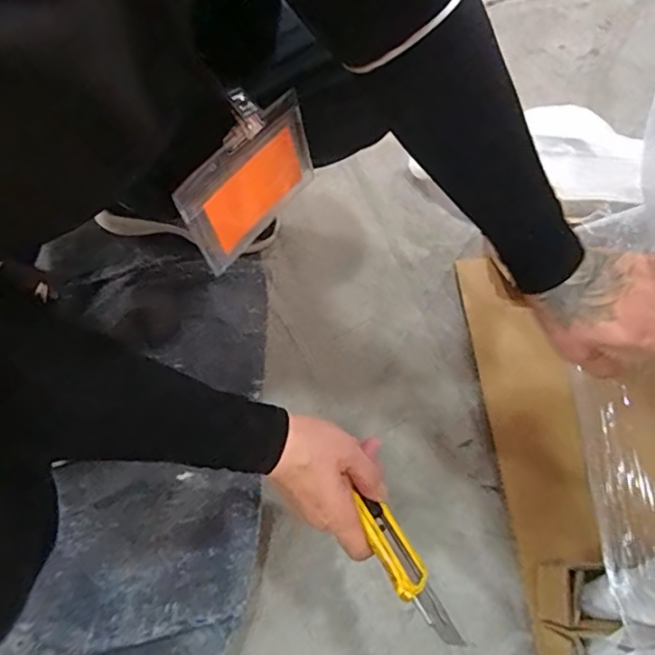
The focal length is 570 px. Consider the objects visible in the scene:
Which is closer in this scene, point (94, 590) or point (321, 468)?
point (321, 468)

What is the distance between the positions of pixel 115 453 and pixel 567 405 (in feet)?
1.843

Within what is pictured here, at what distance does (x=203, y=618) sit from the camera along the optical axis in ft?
2.111

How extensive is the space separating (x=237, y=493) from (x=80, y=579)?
7.31 inches

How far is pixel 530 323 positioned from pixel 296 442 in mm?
447

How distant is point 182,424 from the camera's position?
42.8cm

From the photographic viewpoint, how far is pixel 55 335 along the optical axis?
1.324 ft

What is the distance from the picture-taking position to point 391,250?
2.646ft

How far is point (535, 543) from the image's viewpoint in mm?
716

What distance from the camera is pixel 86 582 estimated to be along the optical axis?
2.130ft

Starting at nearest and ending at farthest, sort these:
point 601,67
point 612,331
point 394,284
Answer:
point 612,331, point 394,284, point 601,67

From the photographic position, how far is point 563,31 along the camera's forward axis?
0.948 meters

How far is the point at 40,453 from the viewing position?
381mm

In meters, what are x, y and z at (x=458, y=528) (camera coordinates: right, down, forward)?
(0.155, 0.234, 0.722)

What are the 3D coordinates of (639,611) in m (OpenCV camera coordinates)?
(0.292, 0.261, 0.584)

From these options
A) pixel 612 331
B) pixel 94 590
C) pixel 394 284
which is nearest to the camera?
pixel 612 331

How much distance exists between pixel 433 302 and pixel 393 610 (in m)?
0.368

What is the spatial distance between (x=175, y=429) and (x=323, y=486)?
0.388 feet

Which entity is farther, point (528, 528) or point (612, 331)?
point (528, 528)

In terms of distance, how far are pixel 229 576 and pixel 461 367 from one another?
374 millimetres

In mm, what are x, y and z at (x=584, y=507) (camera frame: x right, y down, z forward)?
(308, 210, 726)

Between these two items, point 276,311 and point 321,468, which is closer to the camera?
point 321,468

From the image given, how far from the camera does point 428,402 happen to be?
748mm
